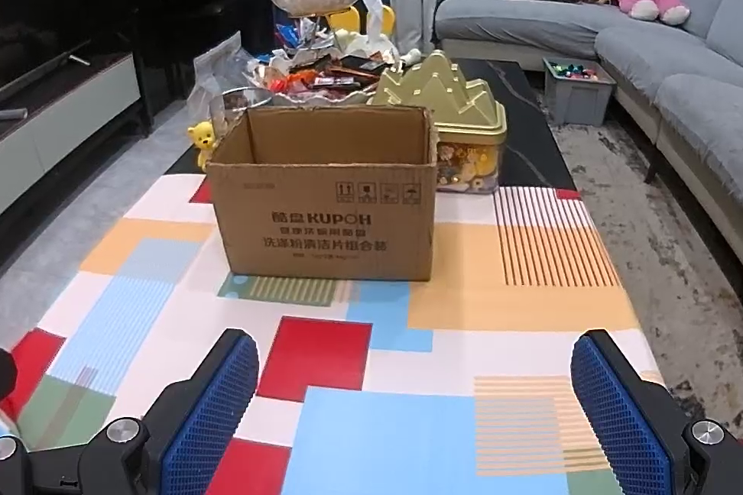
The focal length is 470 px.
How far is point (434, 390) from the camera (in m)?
0.400
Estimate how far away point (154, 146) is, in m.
1.778
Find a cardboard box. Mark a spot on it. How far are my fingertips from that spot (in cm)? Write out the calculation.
Where the fingertips would meet: pixel (419, 331), depth ≈ 12.9 cm
Cardboard box: pixel (316, 191), depth ≈ 45.2 cm
Ahead = object depth − fingertip depth = 45.2 − 12.9 = 32.3 cm
Right of the fingertips ≈ -9.7 cm
Down from the fingertips ≈ -4.7 cm
Total distance = √(ahead² + right² + down²) = √(32.3² + (-9.7)² + (-4.7)²) = 34.1 cm
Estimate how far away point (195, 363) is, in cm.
41.1
